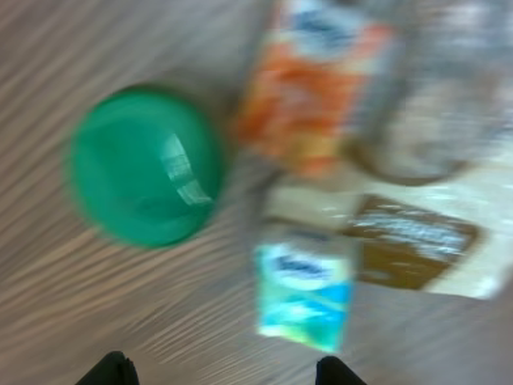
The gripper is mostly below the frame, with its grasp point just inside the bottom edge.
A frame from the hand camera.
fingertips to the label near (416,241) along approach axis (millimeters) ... 134
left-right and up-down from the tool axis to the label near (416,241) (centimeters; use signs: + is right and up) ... (9.8, -3.5)
